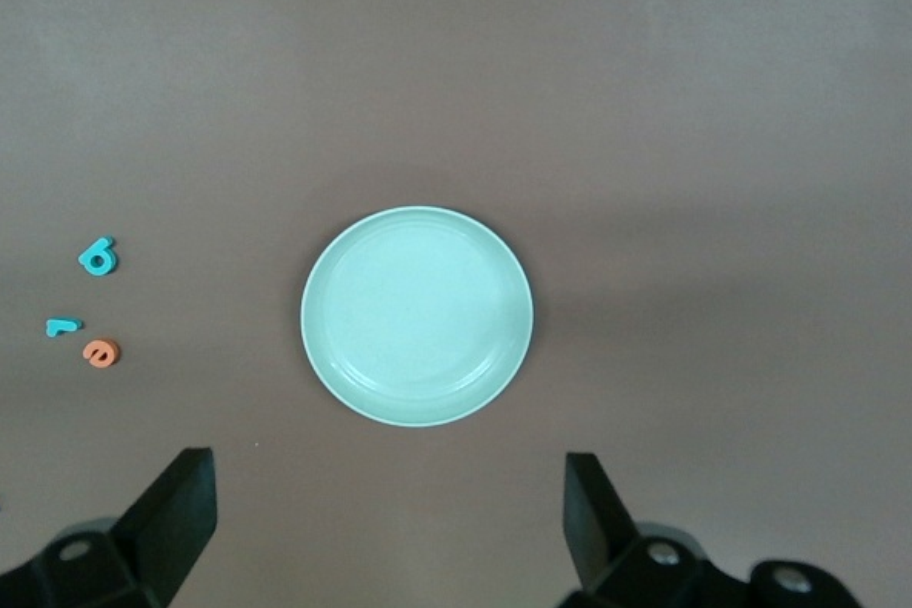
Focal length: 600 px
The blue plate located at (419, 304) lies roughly 0.36 metres from the fingertips.
